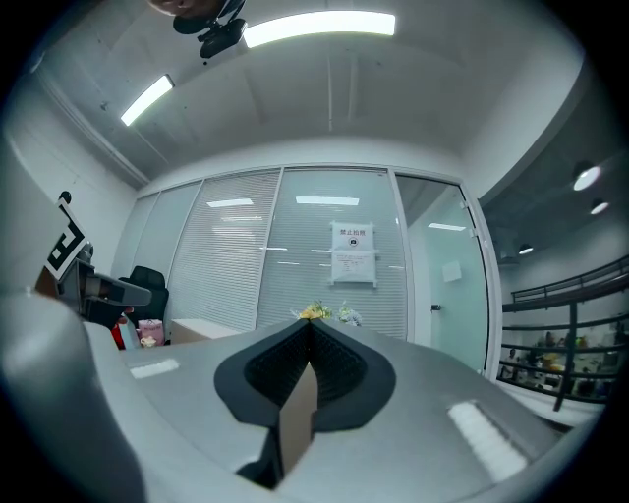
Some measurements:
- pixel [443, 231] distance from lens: 146.3 centimeters
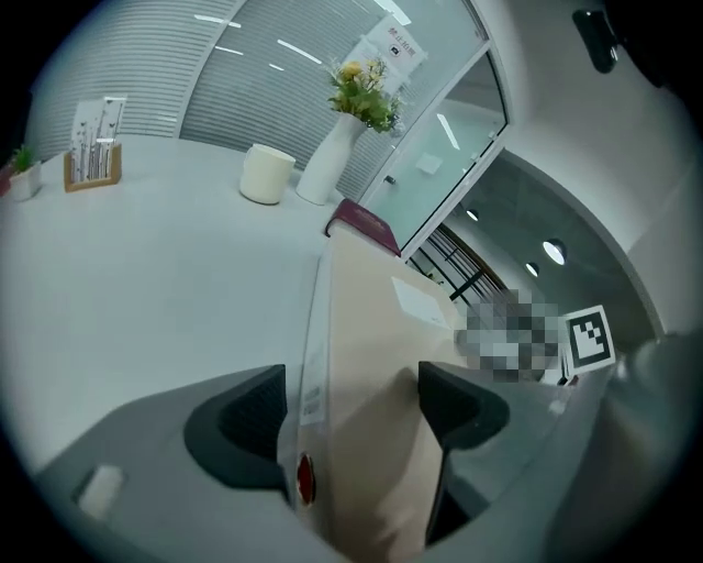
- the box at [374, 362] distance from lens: 9.5 centimeters
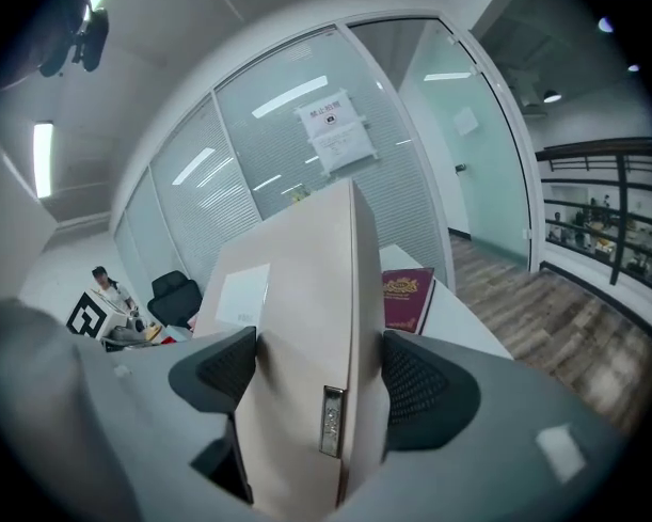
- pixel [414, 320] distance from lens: 26.3 centimeters
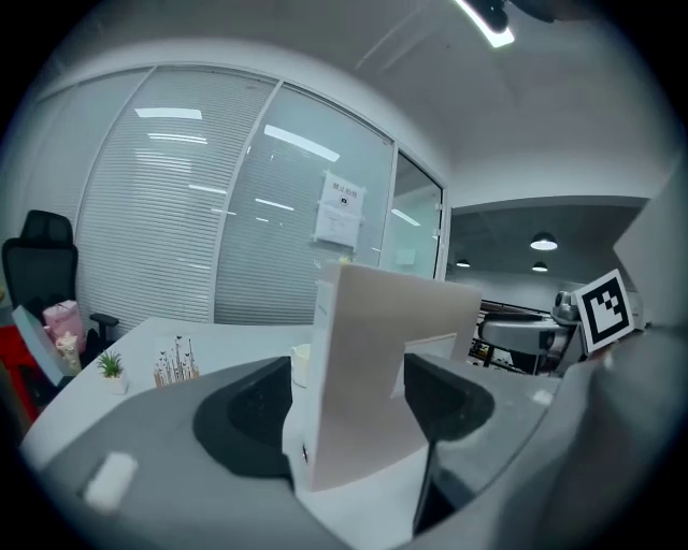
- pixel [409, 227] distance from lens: 165.0 centimeters
